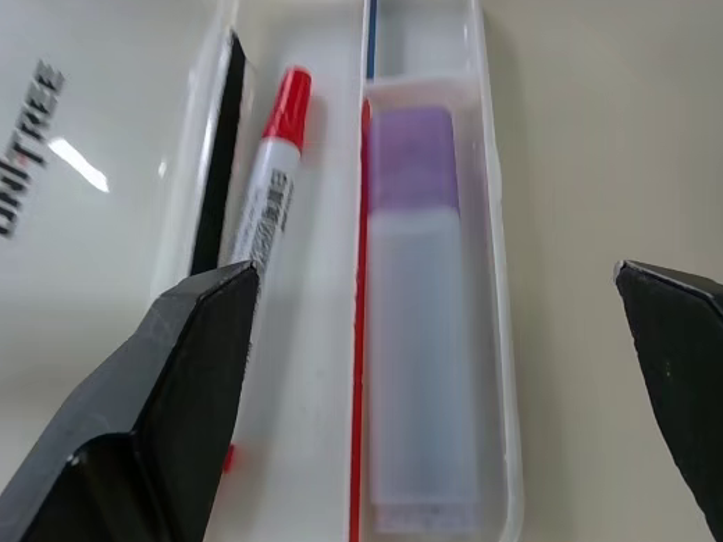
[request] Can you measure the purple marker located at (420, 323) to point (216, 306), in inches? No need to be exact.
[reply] 3 in
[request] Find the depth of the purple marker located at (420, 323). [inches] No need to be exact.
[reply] 6 in
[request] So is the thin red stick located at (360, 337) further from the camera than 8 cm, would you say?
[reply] Yes
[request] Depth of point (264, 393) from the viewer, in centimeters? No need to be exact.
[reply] 15 cm
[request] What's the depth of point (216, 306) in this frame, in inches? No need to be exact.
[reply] 3 in
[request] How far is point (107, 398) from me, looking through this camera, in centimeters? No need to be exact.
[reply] 6 cm
